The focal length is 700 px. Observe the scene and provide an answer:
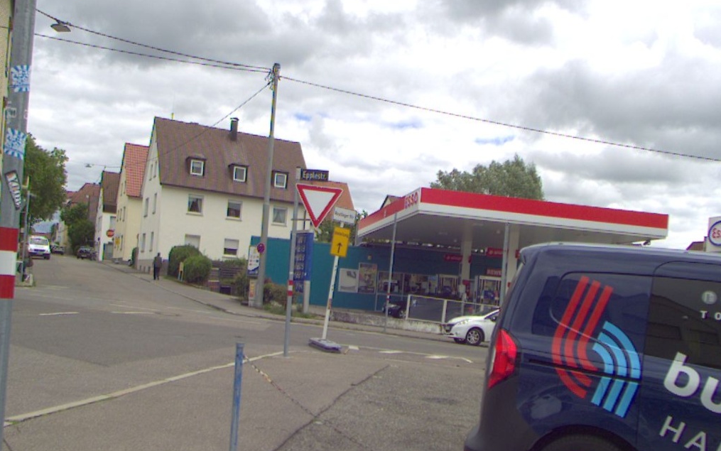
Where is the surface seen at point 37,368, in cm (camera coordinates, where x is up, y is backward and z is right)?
(-162, -804, -382)

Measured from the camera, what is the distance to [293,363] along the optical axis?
1078cm

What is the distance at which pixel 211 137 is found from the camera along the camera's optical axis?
57.9 metres

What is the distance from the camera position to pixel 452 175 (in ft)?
186

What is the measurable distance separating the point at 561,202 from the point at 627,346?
2668cm

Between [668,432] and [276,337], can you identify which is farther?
[276,337]

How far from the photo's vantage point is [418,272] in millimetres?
43605

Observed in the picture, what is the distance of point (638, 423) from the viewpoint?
13.1 feet

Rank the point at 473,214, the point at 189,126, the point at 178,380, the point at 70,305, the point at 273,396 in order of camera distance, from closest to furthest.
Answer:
1. the point at 273,396
2. the point at 178,380
3. the point at 70,305
4. the point at 473,214
5. the point at 189,126

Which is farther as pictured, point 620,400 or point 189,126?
point 189,126

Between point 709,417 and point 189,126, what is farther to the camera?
point 189,126

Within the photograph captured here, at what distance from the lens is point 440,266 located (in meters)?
43.8

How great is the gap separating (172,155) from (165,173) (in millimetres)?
2163

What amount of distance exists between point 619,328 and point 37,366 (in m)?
6.82

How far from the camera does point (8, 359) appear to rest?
27.5 feet

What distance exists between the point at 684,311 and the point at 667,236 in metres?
28.8

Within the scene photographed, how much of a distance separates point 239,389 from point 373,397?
5.37 ft

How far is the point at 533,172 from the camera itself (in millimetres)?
55713

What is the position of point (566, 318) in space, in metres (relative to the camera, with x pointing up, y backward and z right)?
(-0.55, -4.27, 1.25)

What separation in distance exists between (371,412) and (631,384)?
149 inches

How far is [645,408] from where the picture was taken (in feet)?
13.2

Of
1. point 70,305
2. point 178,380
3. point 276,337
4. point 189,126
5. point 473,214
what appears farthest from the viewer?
point 189,126

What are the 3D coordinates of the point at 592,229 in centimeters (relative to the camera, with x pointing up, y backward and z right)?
(-20, -3004, 977)
